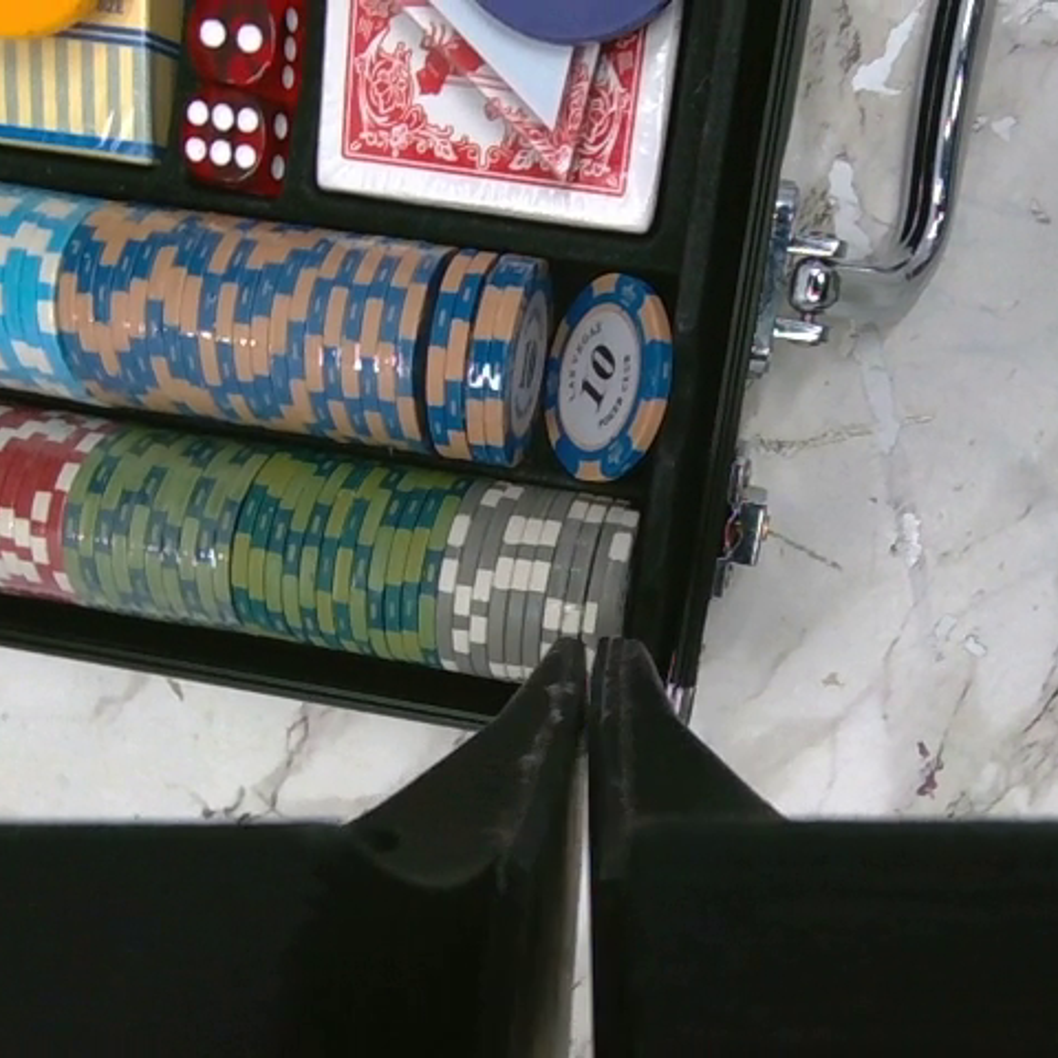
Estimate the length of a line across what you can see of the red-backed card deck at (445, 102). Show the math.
Actual span ≈ 6.5 cm
Edge pixels: (322, 94), (667, 117)
Span in the image = sqrt((667 - 322)^2 + (117 - 94)^2) = 346 px
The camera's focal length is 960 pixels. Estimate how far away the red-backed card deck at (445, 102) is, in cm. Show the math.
Depth = focal length * actual span / span in the image = 960 * 6.5 / 346 = 18.0 cm
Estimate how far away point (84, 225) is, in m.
0.172
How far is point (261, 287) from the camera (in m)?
0.167
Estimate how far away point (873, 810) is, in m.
0.230
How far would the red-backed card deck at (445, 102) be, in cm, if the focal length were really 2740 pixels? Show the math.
Depth = focal length * actual span / span in the image = 2740 * 6.5 / 346 = 51.5 cm
